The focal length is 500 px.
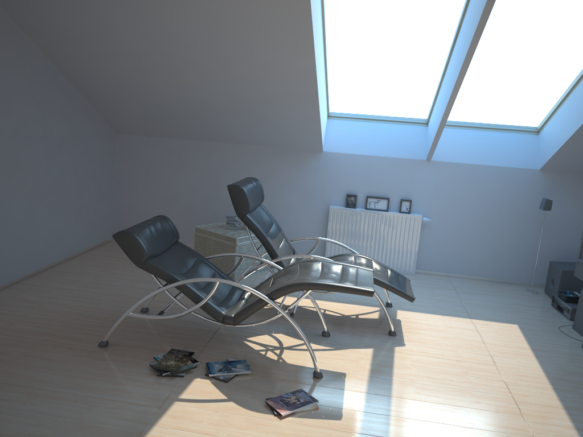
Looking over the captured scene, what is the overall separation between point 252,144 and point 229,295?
9.65 feet

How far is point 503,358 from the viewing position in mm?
4348

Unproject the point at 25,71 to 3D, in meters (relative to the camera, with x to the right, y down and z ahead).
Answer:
(-2.66, -1.48, 5.06)

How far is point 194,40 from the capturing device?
185 inches

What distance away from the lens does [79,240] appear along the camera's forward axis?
251 inches

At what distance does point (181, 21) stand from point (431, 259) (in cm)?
427

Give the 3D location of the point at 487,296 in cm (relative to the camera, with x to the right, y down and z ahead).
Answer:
(233, 92, 600)

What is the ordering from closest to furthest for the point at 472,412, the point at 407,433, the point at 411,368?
the point at 407,433 → the point at 472,412 → the point at 411,368

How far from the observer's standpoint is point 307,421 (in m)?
3.21

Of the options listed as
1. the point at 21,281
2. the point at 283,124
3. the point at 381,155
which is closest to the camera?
the point at 21,281

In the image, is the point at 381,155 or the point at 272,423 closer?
the point at 272,423

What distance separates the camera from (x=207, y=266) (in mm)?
4416

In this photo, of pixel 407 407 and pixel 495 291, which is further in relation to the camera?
pixel 495 291

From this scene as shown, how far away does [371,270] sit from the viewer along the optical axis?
423 centimetres

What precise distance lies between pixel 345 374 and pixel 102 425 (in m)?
1.76

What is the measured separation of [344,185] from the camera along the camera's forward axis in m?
6.69

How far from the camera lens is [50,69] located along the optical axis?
5.45 metres

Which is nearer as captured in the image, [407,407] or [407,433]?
[407,433]

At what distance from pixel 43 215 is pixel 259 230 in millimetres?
2602

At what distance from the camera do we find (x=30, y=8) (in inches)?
181

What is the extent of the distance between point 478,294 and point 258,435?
12.7 ft

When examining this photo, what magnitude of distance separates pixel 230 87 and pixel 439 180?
2922mm

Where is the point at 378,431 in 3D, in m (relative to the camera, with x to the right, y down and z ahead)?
(0.55, 1.34, 3.16)
